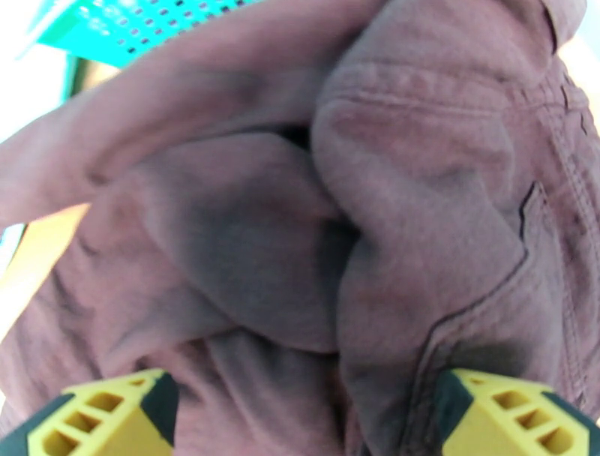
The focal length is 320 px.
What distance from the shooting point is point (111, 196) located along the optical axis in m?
0.13

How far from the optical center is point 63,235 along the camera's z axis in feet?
0.57

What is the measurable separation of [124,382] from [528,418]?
0.12m

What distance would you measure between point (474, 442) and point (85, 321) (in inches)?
7.81

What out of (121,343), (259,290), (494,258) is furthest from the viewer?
(121,343)

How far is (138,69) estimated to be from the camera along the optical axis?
109mm

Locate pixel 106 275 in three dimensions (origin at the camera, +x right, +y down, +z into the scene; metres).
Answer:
(-0.108, 0.021, 0.141)

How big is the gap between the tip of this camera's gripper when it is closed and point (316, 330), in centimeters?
2.6

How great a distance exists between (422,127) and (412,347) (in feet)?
0.22

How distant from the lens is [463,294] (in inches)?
3.26

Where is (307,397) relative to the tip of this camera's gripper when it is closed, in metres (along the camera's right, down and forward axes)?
(-0.003, 0.015, 0.025)

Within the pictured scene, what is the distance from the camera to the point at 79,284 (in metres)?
0.14

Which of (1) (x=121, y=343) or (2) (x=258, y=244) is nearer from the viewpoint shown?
(2) (x=258, y=244)

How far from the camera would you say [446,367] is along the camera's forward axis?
0.09 meters

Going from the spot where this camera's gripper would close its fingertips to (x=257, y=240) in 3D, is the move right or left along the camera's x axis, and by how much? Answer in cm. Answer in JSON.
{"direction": "left", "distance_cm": 2.1}

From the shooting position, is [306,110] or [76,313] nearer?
[306,110]

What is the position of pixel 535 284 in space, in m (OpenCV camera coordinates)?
(0.074, 0.016, 0.082)

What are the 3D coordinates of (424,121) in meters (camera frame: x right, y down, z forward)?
(0.035, -0.035, 0.087)

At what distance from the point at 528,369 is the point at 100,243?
0.653 feet

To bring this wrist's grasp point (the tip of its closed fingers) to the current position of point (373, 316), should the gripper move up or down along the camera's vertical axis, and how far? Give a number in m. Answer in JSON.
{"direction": "up", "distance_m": 0.024}

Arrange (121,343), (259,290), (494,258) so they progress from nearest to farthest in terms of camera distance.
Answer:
1. (494,258)
2. (259,290)
3. (121,343)

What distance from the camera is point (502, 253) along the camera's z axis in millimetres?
83

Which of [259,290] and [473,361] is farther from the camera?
[259,290]

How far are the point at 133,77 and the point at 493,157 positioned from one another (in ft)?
0.49

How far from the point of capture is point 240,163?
11.4 cm

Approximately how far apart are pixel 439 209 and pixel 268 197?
0.06m

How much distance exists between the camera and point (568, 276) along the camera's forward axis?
110mm
